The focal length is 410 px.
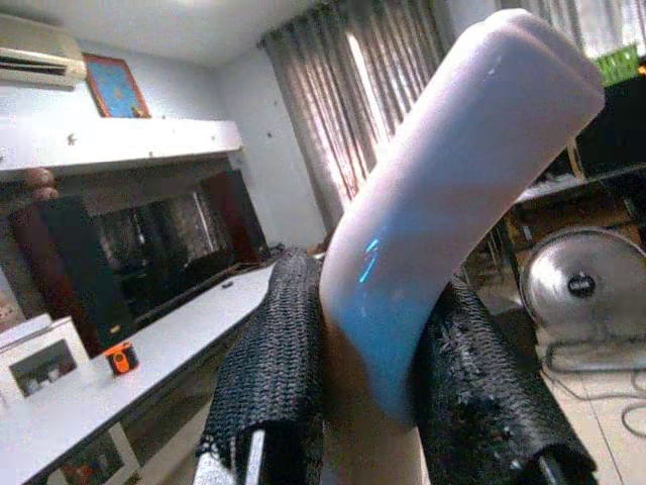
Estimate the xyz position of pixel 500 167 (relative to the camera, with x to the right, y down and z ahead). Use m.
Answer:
(0.027, -0.011, 0.063)

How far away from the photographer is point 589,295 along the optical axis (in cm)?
136.5

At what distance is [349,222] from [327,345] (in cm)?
2.2

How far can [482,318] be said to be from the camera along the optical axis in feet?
0.223

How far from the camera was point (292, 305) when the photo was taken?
0.233 feet

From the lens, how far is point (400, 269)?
65 mm

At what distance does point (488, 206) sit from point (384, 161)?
18mm

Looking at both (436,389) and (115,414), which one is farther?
(115,414)

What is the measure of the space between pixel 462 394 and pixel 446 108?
0.138 ft

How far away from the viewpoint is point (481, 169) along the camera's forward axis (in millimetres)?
63

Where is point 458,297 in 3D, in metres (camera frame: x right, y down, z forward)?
(0.024, 0.010, 0.073)

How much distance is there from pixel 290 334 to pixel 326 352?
0.035 feet

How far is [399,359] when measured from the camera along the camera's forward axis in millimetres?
69

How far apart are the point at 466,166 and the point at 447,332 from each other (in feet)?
0.086

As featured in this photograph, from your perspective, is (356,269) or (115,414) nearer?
(356,269)

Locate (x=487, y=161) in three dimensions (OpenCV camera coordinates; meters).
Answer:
(0.025, -0.012, 0.063)

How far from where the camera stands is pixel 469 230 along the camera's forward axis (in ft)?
0.215

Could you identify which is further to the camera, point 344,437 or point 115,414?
point 115,414

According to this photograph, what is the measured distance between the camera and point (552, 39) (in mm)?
62

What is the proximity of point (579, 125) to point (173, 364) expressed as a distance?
3.846ft

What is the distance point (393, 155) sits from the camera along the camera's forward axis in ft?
0.224
